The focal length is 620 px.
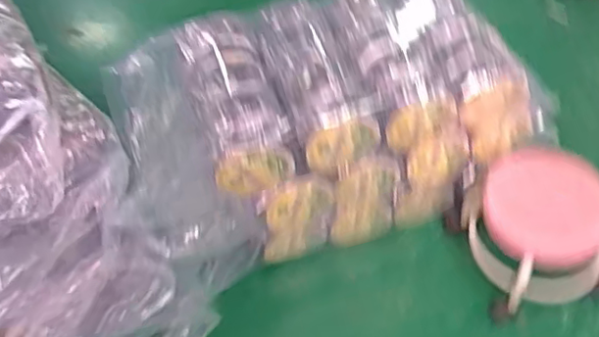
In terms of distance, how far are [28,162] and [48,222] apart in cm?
13.5

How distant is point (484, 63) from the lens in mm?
1244

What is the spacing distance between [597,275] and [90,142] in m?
1.074

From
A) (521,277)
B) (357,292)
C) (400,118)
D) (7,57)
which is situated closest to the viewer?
(7,57)

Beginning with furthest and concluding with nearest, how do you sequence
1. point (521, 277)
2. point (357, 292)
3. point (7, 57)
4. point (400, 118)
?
point (357, 292) > point (521, 277) > point (400, 118) > point (7, 57)

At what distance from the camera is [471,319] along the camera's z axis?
1.389 m

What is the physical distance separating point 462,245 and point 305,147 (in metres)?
0.500

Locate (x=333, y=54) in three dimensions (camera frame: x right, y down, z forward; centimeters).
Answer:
(7.6, -25.5, 135.8)

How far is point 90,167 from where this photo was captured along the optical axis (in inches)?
47.21

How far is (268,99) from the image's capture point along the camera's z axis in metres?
1.207

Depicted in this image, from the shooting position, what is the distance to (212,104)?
3.982 feet

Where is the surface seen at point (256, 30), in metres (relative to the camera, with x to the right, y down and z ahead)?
(-0.095, -0.304, 1.347)

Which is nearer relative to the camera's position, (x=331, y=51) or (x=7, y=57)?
(x=7, y=57)

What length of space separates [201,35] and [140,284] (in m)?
0.541

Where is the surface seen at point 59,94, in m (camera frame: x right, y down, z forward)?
(-0.469, -0.145, 1.211)

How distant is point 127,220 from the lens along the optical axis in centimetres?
121.7

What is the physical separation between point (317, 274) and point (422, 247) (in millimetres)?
266

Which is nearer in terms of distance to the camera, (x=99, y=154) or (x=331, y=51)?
(x=99, y=154)

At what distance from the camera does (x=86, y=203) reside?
1.205 meters

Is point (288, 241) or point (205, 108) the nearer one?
point (205, 108)

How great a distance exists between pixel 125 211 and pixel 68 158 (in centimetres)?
14.8

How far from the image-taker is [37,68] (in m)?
1.074

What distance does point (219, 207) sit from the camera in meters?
1.298
